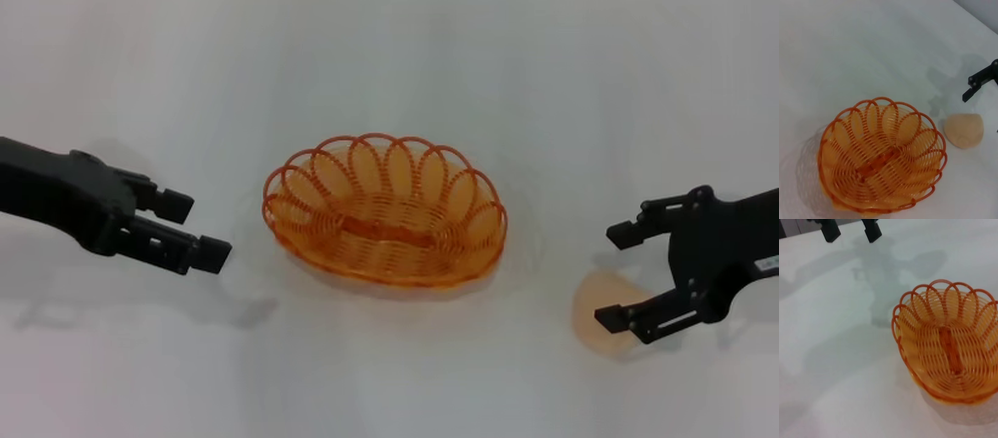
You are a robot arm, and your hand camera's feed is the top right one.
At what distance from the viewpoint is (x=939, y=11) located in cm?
72.0

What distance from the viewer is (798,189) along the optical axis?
29.4 cm

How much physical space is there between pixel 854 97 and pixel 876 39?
0.166 meters

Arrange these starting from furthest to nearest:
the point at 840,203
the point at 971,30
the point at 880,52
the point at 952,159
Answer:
the point at 971,30 > the point at 880,52 > the point at 952,159 > the point at 840,203

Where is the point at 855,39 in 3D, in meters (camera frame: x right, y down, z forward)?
(-0.060, -0.126, 0.497)

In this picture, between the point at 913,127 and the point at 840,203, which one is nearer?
the point at 840,203

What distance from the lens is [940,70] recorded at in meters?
0.554

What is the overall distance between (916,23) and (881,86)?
0.248 metres

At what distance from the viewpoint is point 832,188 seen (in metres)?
0.292

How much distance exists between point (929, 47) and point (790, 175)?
1.319ft

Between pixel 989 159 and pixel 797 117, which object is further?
pixel 989 159

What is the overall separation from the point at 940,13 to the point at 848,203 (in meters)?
0.573

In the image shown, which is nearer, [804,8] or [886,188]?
[886,188]

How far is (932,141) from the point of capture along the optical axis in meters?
0.379

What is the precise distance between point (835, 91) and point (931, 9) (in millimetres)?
424

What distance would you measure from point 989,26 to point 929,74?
1.199 feet

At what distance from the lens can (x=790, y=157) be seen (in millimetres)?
311

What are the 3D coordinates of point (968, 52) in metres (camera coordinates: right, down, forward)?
(0.183, -0.130, 0.648)

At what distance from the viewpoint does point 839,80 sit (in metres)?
0.418

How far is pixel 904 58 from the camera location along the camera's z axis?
52.6 centimetres

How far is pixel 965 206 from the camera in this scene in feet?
1.234

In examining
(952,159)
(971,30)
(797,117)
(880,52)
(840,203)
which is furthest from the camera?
(971,30)

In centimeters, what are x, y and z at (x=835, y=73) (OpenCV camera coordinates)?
(-8.1, -5.5, 42.3)
